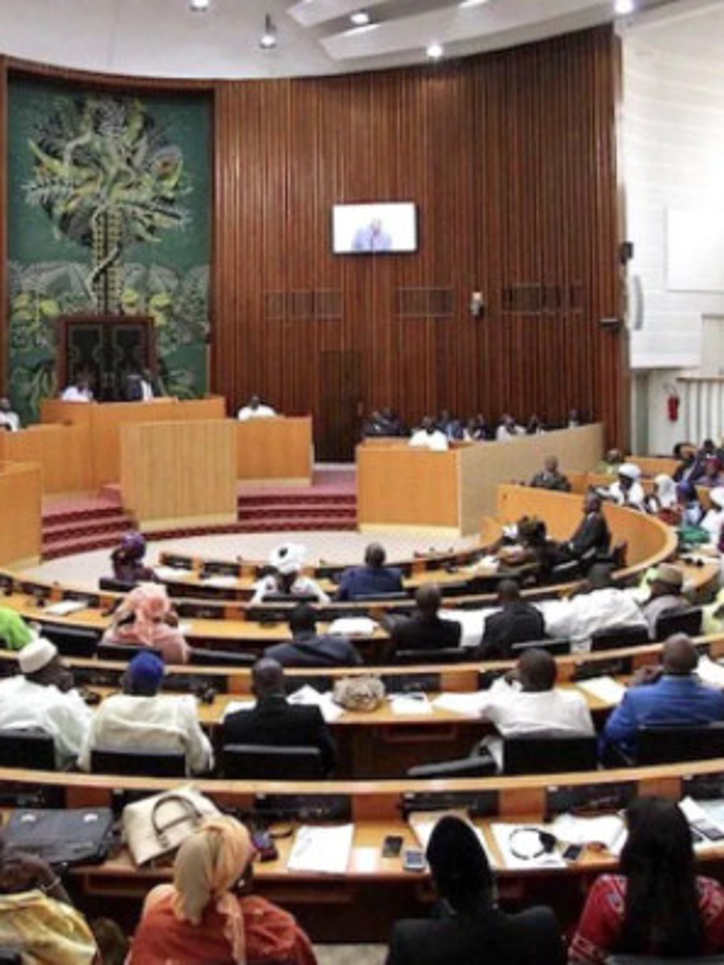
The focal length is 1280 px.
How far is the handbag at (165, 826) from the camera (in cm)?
405.9
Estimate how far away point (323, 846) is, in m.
4.160
